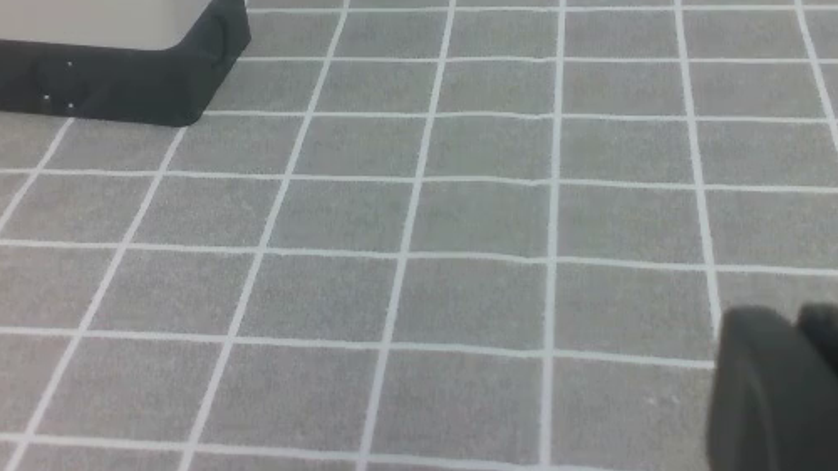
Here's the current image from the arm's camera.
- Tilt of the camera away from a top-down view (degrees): 47
